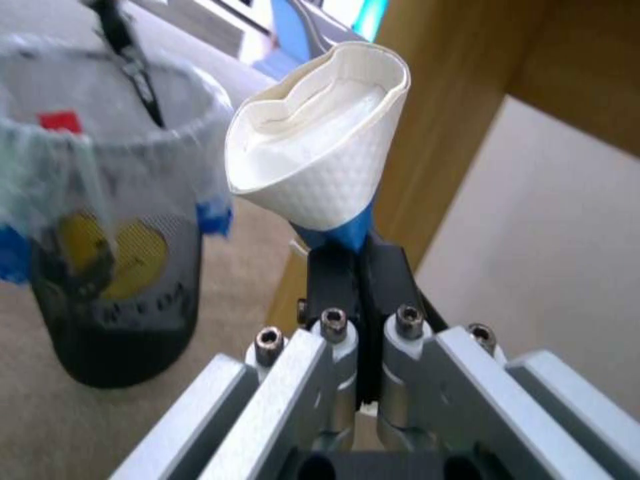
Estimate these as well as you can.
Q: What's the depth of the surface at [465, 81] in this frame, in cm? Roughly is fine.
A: 69cm.
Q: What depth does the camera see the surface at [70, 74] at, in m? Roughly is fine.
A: I'd estimate 0.38m.
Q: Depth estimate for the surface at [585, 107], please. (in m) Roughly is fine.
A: 0.60m or so.
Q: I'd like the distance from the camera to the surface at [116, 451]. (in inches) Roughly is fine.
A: I'd estimate 17in.
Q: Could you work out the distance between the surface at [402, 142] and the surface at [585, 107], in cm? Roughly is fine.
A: Somewhere around 34cm.
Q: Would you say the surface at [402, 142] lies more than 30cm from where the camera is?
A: Yes.
